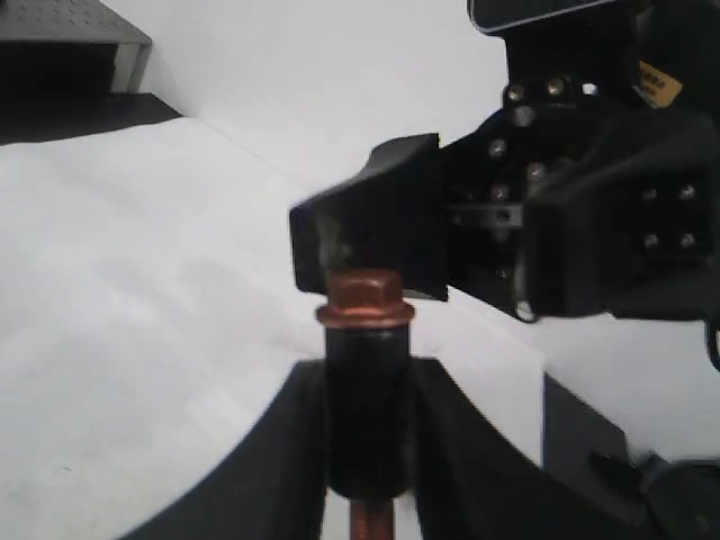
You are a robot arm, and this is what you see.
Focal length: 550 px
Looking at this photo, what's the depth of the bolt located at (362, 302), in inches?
4.2 in

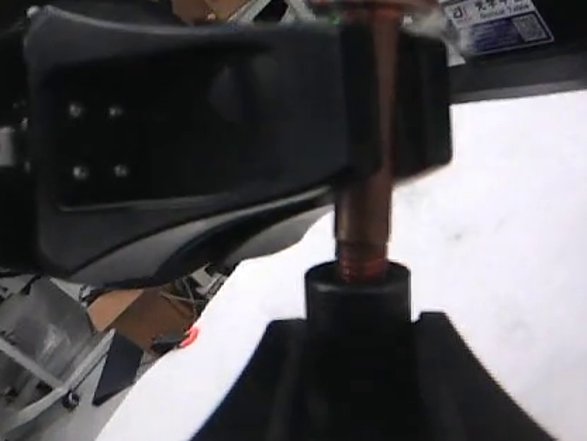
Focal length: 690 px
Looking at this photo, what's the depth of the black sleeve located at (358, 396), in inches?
4.2 in

